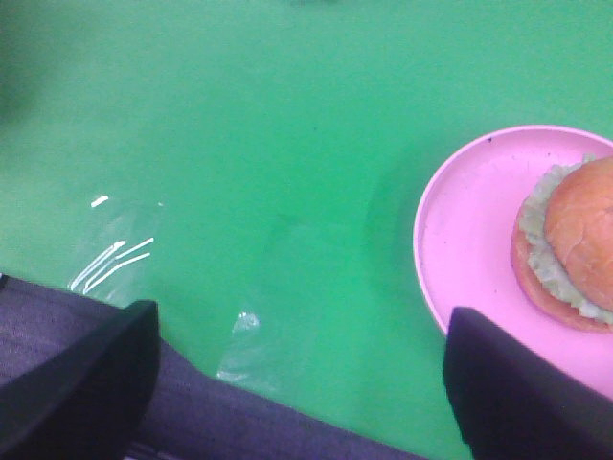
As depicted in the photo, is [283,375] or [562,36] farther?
[562,36]

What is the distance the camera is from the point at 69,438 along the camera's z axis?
7.3 cm

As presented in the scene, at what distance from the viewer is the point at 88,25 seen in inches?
17.56

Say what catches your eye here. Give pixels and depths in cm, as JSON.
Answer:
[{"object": "pink round plate", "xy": [468, 230], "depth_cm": 36.2}]

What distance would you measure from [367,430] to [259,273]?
5.14 inches

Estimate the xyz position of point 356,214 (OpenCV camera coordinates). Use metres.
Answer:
(0.039, 0.001, 0.373)

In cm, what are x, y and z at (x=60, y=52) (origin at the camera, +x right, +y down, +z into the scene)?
(-22.2, -14.5, 43.7)

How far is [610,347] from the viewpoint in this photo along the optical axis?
335 millimetres

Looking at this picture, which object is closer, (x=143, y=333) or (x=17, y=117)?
(x=143, y=333)

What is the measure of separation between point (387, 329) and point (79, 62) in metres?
0.350

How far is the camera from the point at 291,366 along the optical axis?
334mm

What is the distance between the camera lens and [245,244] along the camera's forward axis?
368 millimetres

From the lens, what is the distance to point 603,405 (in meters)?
0.079

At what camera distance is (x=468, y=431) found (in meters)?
0.108

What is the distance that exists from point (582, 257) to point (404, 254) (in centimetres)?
11.7

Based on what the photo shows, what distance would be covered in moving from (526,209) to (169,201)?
0.264 metres

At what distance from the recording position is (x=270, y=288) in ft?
1.160

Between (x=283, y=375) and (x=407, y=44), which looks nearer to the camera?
(x=283, y=375)
